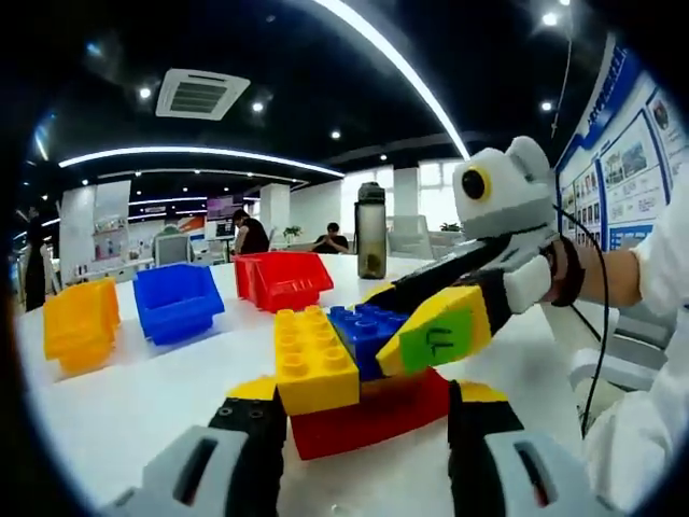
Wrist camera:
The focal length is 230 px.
At what distance from the camera does the blue block at x=361, y=326 appear? I need it in inches. Reply in plain English. -> 3.9 inches from the camera.
Where along the depth axis is the yellow block at x=312, y=361, counting from the camera? I need it in inches. Reply in plain English. -> 3.5 inches or so.
what is distance between the yellow block at x=312, y=361 and the red base block at x=371, y=418
I need it in inches. Reply in plain English. -> About 1.9 inches.
camera to the red base block at x=371, y=418 distance pls
I need it in inches. Reply in plain English. -> 4.0 inches, roughly.
